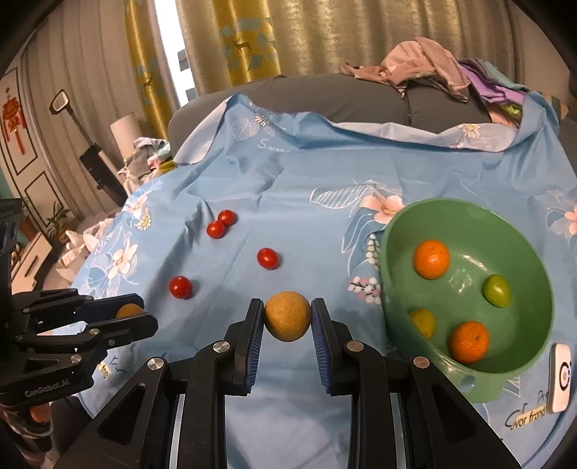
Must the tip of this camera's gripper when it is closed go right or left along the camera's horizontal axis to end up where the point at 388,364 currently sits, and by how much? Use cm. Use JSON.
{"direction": "right", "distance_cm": 3.6}

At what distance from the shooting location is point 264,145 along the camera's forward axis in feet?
1.85

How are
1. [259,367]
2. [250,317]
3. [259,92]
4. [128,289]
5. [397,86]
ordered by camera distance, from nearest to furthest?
[250,317] → [259,367] → [128,289] → [397,86] → [259,92]

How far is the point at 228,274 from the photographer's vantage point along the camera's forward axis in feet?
0.94

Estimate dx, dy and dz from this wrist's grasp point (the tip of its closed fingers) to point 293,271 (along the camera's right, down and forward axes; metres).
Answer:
(0.006, -0.008, 0.144)

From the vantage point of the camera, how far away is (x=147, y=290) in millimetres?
246

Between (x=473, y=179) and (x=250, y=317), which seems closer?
(x=250, y=317)

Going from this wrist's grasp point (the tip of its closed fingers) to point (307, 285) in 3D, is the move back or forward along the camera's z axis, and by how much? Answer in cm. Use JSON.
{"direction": "forward", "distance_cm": 12.4}

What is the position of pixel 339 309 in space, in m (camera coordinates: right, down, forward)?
(0.051, 0.062, 0.212)

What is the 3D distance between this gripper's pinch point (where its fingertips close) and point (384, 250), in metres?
0.10

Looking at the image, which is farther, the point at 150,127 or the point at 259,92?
the point at 150,127

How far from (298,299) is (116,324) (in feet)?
0.37

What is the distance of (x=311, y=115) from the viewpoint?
47.8cm

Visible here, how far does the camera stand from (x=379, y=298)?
0.614 ft

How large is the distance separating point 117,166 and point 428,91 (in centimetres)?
166.9

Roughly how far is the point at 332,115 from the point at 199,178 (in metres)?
0.38

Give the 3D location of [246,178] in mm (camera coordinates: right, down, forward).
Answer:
(-78, -132, 407)

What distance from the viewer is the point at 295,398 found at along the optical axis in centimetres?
14.7

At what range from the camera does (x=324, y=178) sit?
40.6 centimetres

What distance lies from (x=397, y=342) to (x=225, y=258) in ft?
0.80

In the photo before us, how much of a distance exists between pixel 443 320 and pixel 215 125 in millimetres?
684

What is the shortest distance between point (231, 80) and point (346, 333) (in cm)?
117.0

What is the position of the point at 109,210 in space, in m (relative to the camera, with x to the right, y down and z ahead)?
(-1.524, -0.317, 1.430)

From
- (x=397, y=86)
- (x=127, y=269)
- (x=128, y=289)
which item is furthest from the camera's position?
(x=397, y=86)

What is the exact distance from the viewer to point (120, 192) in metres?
1.11

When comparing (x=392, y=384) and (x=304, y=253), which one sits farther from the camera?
(x=304, y=253)

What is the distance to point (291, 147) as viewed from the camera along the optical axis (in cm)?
56.1
